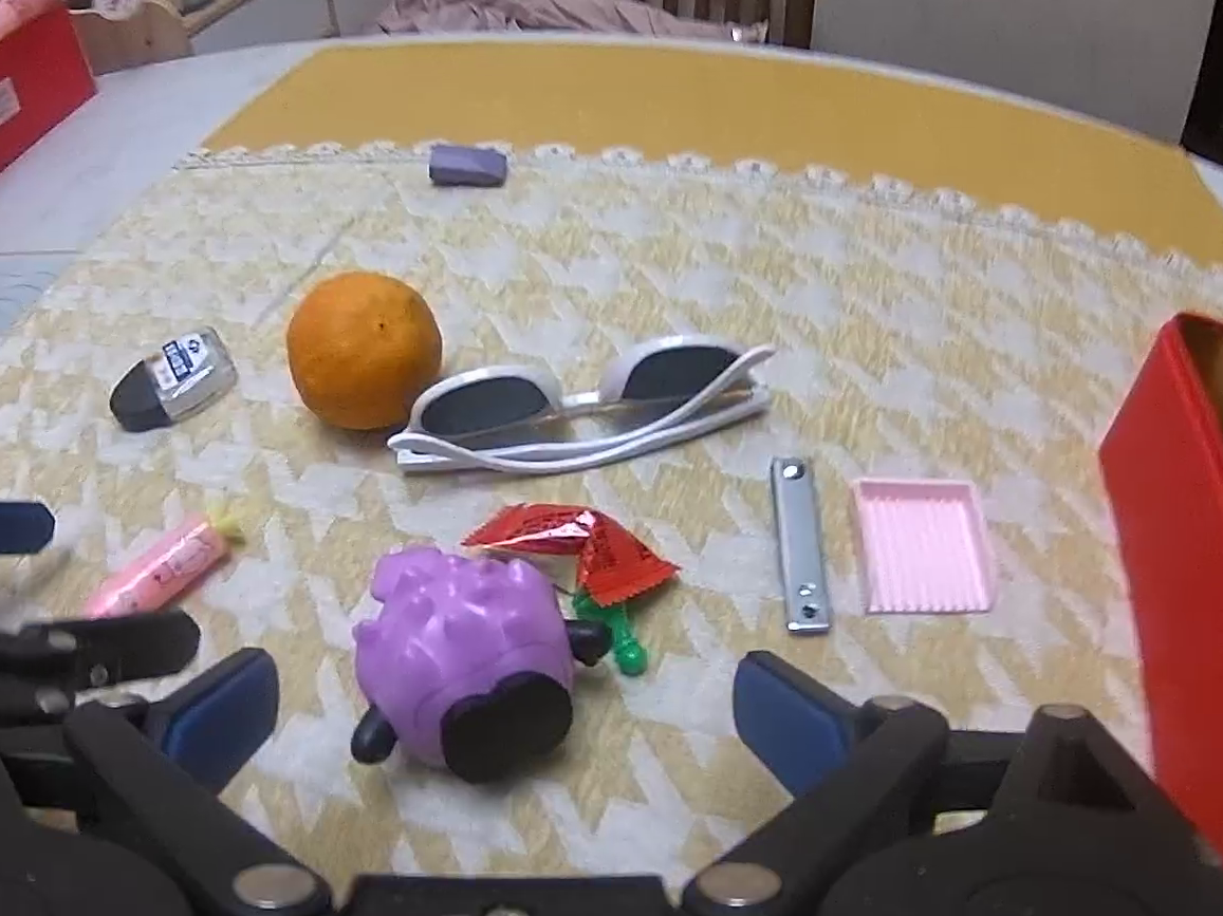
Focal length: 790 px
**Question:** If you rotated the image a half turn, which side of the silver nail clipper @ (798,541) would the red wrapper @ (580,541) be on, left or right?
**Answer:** right

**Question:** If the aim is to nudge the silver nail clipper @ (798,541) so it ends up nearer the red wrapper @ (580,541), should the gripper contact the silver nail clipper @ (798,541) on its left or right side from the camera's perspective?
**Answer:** right

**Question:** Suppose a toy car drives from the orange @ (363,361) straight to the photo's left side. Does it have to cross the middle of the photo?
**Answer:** no

